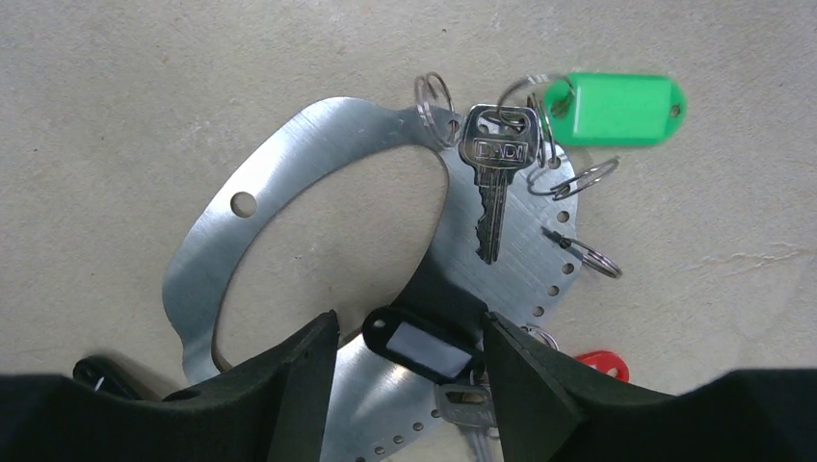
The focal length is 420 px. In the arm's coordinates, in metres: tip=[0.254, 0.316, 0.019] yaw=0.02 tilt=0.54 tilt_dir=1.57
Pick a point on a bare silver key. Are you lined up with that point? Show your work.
Bare silver key: at (497, 146)
Going straight down, the gripper lands at: (411, 310)
Gap right in the image ≈ 0.029 m
Gap up in the image ≈ 0.056 m
Image right, in the arm's axes = (cos(yaw), sin(yaw)) = (cos(0.02), sin(0.02)) = (1.000, 0.020)
Image up, in the arm's axes = (-sin(yaw), cos(yaw)) = (-0.020, 1.000)
Move = gap right · image right + gap up · image up = 0.029 · (1.000, 0.020) + 0.056 · (-0.020, 1.000) = (0.028, 0.057) m
Goal = tip + move = (0.254, 0.316) + (0.028, 0.057) = (0.282, 0.373) m
Length of the move = √(0.028² + 0.057²) = 0.064 m
Lined up (within 0.02 m)? 0.064 ≥ 0.02, so no
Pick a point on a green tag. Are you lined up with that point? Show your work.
Green tag: at (619, 110)
Going straight down, the gripper lands at: (411, 310)
Gap right in the image ≈ 0.064 m
Gap up in the image ≈ 0.069 m
Image right, in the arm's axes = (cos(yaw), sin(yaw)) = (cos(0.02), sin(0.02)) = (1.000, 0.020)
Image up, in the arm's axes = (-sin(yaw), cos(yaw)) = (-0.020, 1.000)
Move = gap right · image right + gap up · image up = 0.064 · (1.000, 0.020) + 0.069 · (-0.020, 1.000) = (0.063, 0.070) m
Goal = tip + move = (0.254, 0.316) + (0.063, 0.070) = (0.317, 0.386) m
Length of the move = √(0.063² + 0.070²) = 0.094 m
Lined up (within 0.02 m)? 0.094 ≥ 0.02, so no
